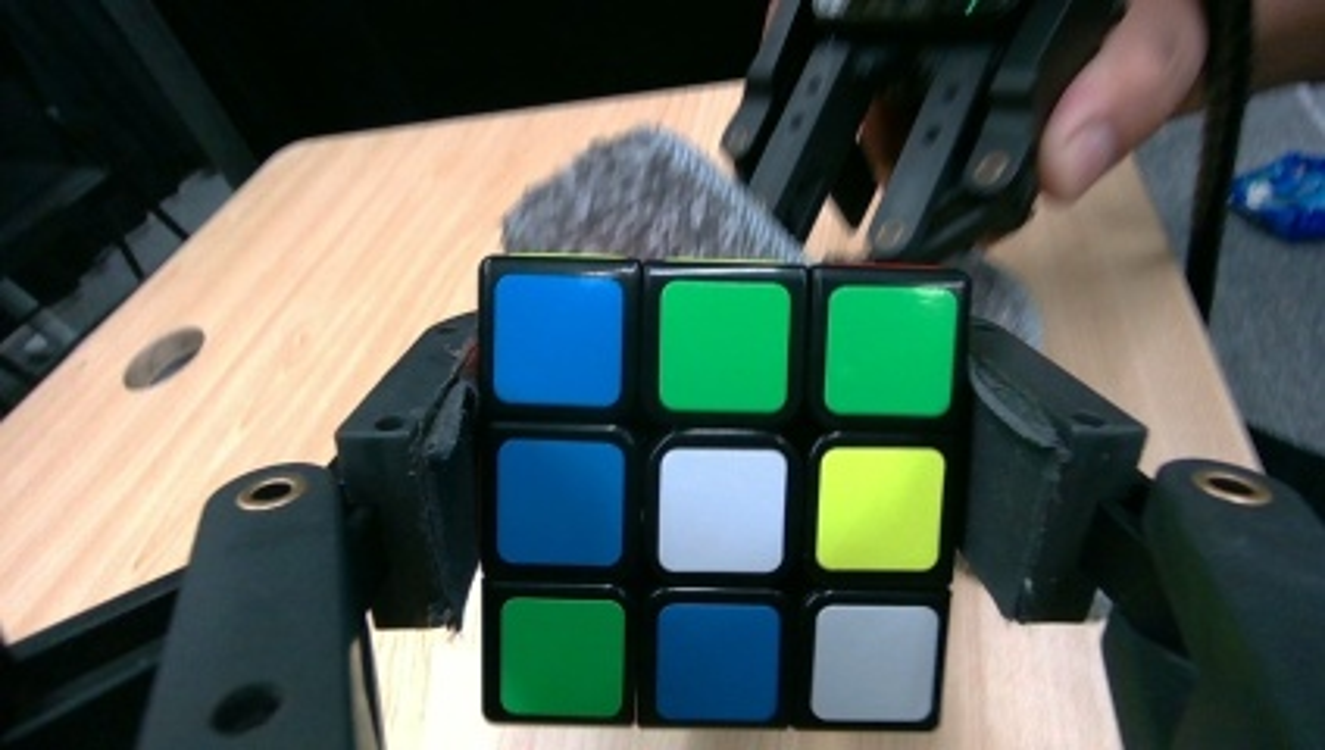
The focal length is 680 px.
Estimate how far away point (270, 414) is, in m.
0.339
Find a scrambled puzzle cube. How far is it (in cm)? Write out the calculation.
Position in the image: (723, 398)
Edges: (483, 488), (964, 496)
Span in the image = √((964 - 483)² + (496 - 488)²) = 481 px
Physical span ≈ 6.0 cm
Depth = focal length × physical span / span in the image = 680 × 6.0 / 481 = 8.5 cm
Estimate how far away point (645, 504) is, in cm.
8.4
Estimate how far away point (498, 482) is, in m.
0.085
